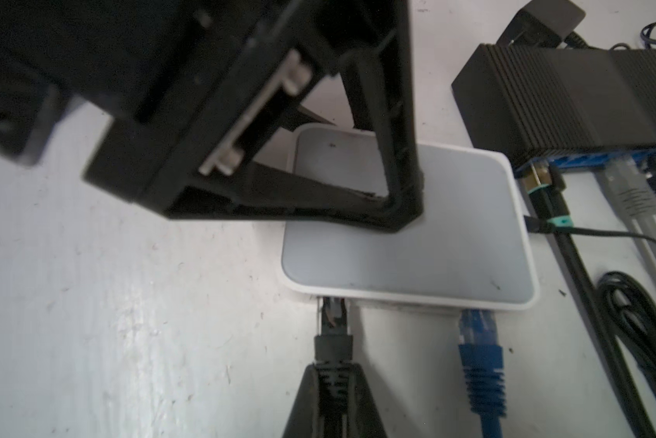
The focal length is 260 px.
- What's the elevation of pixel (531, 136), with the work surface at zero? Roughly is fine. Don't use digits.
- three centimetres
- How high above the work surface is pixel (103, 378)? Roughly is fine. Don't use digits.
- zero centimetres
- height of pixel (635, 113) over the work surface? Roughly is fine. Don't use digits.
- three centimetres
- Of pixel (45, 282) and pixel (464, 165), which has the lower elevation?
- pixel (45, 282)
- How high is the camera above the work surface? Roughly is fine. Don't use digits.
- eleven centimetres
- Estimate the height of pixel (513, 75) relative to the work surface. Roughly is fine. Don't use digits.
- three centimetres
